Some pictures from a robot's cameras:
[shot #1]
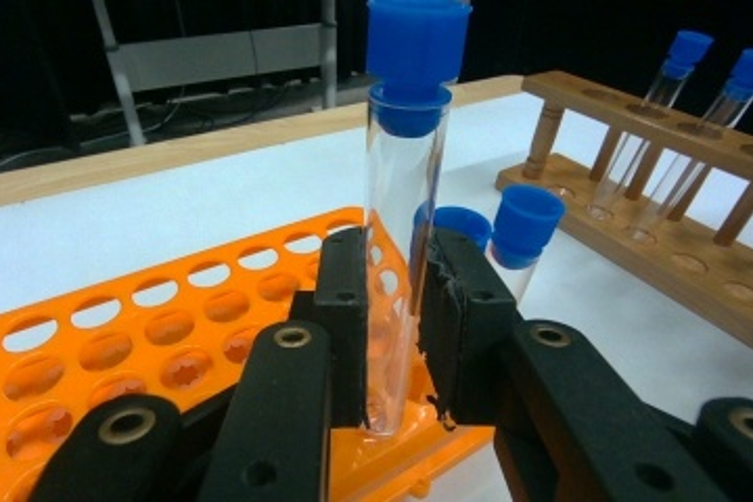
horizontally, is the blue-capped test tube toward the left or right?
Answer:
right
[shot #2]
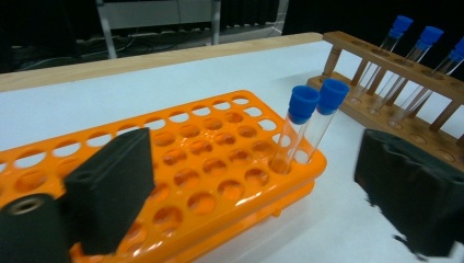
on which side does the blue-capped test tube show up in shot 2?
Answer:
right
